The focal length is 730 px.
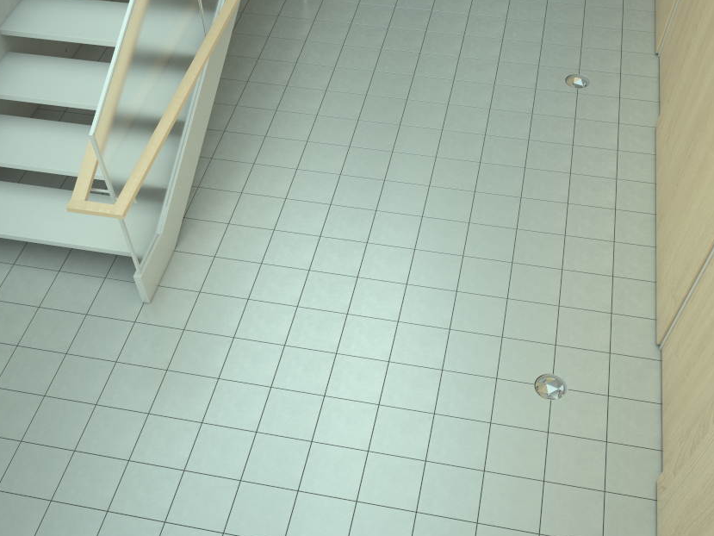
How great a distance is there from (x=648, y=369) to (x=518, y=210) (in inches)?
59.5

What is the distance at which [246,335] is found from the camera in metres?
4.56

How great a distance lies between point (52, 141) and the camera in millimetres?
5368

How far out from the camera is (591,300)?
4755 mm

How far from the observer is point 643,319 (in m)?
4.64

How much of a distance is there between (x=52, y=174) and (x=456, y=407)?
347cm

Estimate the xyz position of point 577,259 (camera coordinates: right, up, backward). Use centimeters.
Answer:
(145, 4, -501)

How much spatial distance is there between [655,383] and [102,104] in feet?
11.1

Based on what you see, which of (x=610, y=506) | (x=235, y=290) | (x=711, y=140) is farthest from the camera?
(x=235, y=290)

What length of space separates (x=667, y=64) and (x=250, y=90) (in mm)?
3218

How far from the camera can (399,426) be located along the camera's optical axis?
4.07 meters

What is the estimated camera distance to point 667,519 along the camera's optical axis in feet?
11.4

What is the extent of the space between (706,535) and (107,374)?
3.33m

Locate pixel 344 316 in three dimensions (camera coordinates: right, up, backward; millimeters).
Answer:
(-76, -303, -4670)

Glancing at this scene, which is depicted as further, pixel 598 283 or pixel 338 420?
pixel 598 283

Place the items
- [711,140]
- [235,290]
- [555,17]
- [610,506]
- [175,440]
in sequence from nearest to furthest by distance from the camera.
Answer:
[610,506], [175,440], [711,140], [235,290], [555,17]

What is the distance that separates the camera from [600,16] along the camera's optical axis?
23.3 ft

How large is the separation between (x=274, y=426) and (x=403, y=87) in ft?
10.9

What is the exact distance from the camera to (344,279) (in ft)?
16.1

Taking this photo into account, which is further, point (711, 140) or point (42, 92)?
point (42, 92)

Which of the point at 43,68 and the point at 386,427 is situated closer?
the point at 386,427

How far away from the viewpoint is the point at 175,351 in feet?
14.7

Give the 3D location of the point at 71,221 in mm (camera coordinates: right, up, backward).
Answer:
(-1872, 285, -5039)
